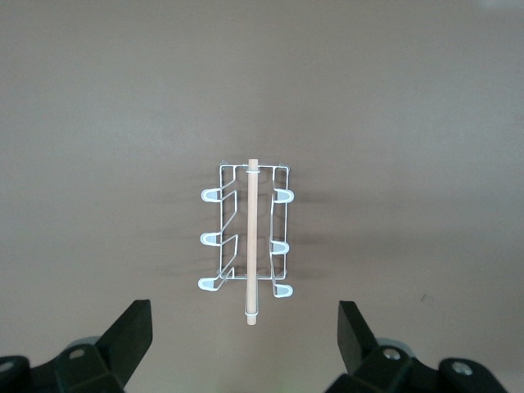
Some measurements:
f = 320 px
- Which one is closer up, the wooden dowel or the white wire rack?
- the wooden dowel
